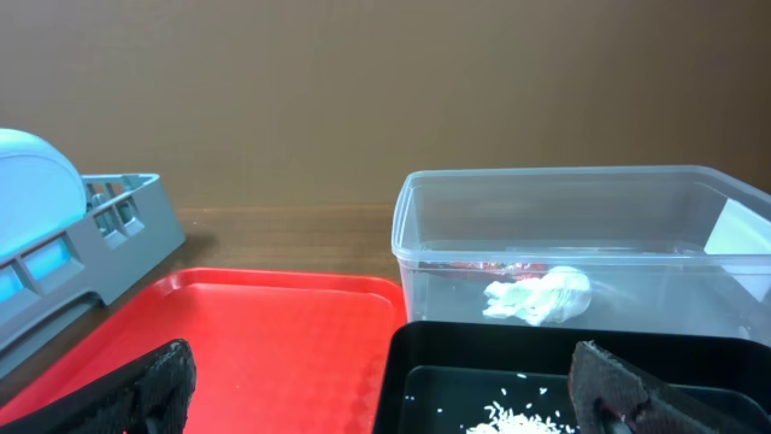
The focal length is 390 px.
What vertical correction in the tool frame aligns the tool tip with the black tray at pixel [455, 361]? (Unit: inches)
6.7 down
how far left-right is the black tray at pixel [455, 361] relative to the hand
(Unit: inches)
2.3 right
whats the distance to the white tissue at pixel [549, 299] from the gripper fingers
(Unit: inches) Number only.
9.4
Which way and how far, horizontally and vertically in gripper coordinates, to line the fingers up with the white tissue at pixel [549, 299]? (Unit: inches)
5.0 right / 4.3 down
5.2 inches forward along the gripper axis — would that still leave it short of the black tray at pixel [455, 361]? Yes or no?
yes
